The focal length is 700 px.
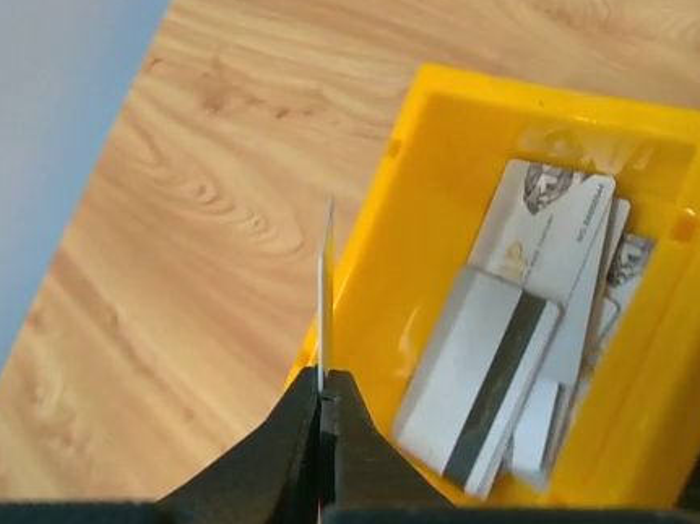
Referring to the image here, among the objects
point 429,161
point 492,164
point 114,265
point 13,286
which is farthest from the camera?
point 13,286

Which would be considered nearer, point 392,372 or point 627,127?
point 627,127

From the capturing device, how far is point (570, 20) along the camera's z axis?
1.067 feet

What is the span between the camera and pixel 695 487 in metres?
0.23

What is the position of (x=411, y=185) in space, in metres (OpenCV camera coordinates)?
(0.024, -0.029, 0.274)

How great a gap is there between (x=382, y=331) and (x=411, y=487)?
21.0cm

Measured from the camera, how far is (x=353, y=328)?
0.28 metres

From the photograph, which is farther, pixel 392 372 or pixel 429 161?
pixel 392 372

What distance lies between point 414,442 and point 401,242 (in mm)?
90

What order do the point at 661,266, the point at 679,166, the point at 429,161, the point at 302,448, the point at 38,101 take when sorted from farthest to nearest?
the point at 38,101, the point at 429,161, the point at 679,166, the point at 661,266, the point at 302,448

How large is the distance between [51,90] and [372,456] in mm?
531

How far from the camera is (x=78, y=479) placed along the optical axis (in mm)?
476

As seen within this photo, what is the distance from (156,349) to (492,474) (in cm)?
25.8

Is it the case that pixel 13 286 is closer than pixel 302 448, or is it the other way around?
pixel 302 448

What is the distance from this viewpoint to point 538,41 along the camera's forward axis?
13.12 inches

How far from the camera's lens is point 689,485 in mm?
235

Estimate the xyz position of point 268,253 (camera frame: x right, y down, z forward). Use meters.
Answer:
(-0.047, -0.004, 0.412)

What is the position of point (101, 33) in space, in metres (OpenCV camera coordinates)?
(-0.193, -0.178, 0.553)

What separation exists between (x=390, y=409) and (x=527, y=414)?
65 millimetres

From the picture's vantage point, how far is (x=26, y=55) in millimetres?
525

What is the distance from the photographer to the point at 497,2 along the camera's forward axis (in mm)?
353

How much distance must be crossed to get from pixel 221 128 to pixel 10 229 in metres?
0.22

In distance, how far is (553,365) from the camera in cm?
27.4
